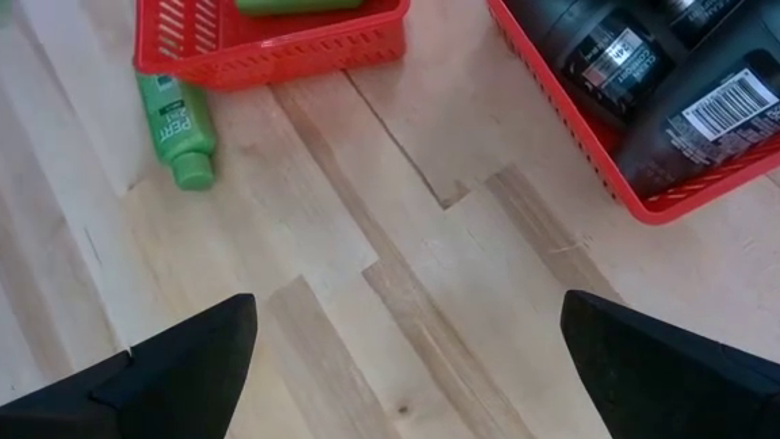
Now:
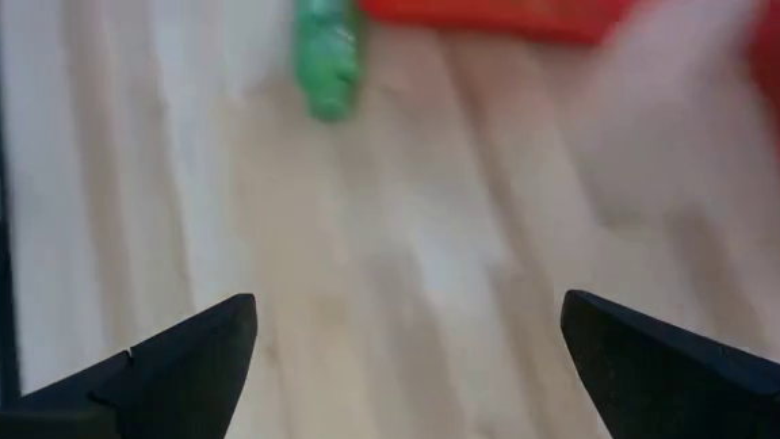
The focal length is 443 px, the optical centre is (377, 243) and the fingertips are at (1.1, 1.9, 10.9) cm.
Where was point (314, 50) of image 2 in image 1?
[166, 136]
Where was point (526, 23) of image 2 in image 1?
[333, 62]
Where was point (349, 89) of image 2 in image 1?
[207, 158]
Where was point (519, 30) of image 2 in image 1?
[331, 66]
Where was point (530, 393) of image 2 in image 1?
[427, 364]
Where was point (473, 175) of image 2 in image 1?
[330, 198]
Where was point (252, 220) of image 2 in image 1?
[164, 293]
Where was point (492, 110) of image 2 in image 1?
[329, 138]
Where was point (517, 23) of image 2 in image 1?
[327, 64]
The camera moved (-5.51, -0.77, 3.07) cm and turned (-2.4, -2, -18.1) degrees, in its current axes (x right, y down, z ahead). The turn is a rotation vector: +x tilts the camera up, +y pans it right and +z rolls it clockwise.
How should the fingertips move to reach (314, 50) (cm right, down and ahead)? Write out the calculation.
Match in image 1: (166, 136)
Lens distortion: small
Corrected for the turn = (166, 136) rotated by (2.4, 2, 18.1) degrees = (228, 60)
Disparity in x = 228 − 314 = -86 px
Pixels from centre = 228 − 377 = -149 px
Depth = (focal length × move right − pixels from centre × move ahead) / disparity = (443 × (-5.51) − (-149) × 3.07) / (-86) = (-2440.93 − (-457.43)) / (-86) = -1983.5 / (-86) = 23.1 cm
Right of the camera = (x − centre x) × depth / focal length = (314 − 377) × 23.1 / 443 = -3.3 cm
Down from the camera = (y − centre y) × depth / focal length = (50 − 243) × 23.1 / 443 = -10.1 cm
Offset = (right, down, depth) − fingertips = (-3.3, -10.1, 23.1) − (1.1, 1.9, 10.9) = (-4.4, -12.0, 12.2) cm
Between the fingers? no
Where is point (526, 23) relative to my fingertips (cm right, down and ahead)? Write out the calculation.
Match in image 1: (333, 62)
Lens distortion: small
Corrected for the turn = (333, 62) rotated by (2.4, 2, 18.1) degrees = (410, 38)
Disparity in x = 410 − 526 = -116 px
Pixels from centre = 410 − 377 = 33 px
Depth = (focal length × move right − pixels from centre × move ahead) / disparity = (443 × (-5.51) − 33 × 3.07) / (-116) = (-2440.93 − 101.31) / (-116) = -2542.24 / (-116) = 21.9 cm
Right of the camera = (x − centre x) × depth / focal length = (526 − 377) × 21.9 / 443 = 7.4 cm
Down from the camera = (y − centre y) × depth / focal length = (23 − 243) × 21.9 / 443 = -10.9 cm
Offset = (right, down, depth) − fingertips = (7.4, -10.9, 21.9) − (1.1, 1.9, 10.9) = (6.3, -12.8, 11.0) cm
Between the fingers? no
